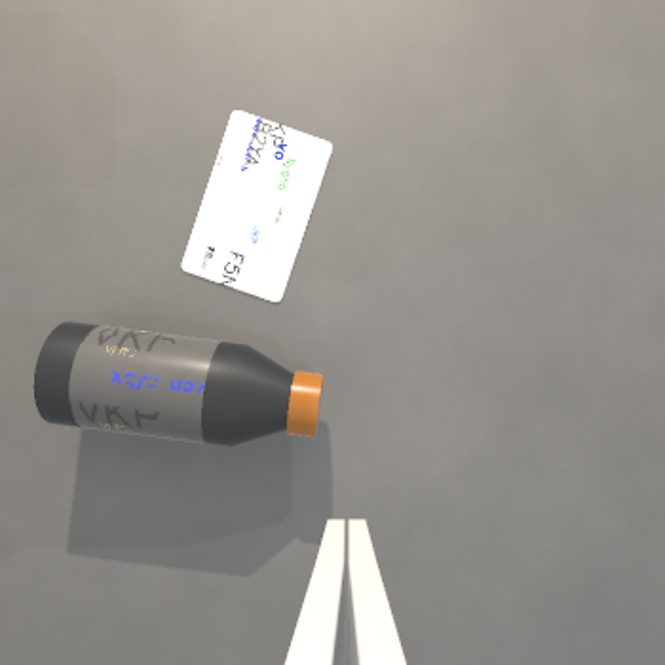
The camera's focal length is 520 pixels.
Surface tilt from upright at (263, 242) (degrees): 90
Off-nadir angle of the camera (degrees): 1
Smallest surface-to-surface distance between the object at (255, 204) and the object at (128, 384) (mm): 29
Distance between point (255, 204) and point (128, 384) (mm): 110
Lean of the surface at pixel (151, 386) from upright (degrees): 85
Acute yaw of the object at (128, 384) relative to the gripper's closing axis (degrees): 7
